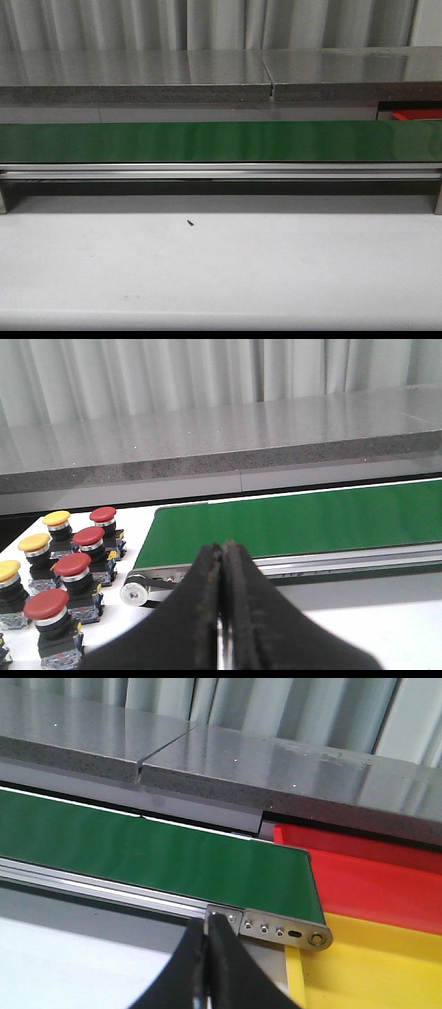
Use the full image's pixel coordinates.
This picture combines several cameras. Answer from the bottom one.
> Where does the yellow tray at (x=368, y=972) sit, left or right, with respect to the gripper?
Right, that's it.
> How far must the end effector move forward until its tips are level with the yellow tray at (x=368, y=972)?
20.8 centimetres ahead.
